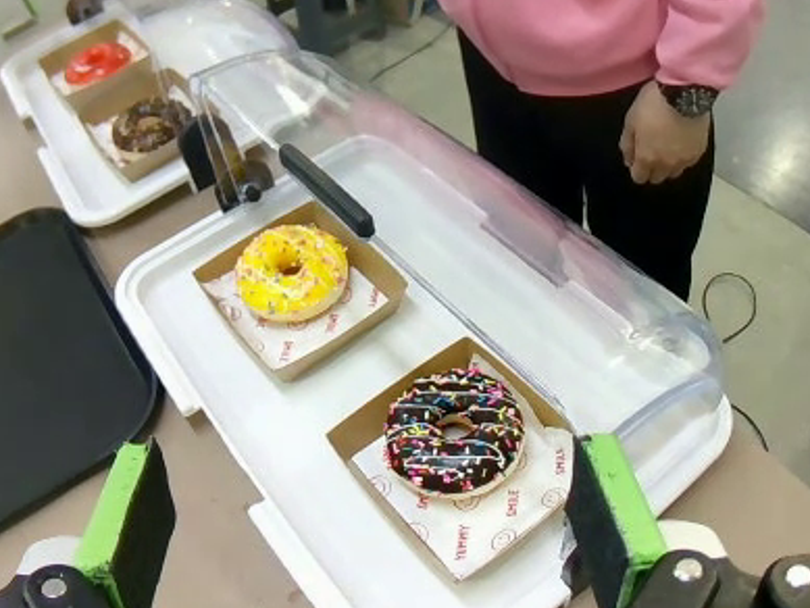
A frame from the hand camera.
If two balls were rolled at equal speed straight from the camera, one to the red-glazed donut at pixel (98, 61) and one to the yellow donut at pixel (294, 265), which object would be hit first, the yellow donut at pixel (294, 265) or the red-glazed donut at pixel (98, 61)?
The yellow donut.
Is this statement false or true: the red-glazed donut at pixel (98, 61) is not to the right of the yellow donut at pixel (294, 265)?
True.
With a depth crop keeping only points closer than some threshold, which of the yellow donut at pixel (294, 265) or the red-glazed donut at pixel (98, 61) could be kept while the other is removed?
The yellow donut.
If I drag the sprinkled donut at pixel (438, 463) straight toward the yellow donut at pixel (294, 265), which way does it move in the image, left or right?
Left.
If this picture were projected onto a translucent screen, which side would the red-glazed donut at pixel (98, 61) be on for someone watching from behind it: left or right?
Right.
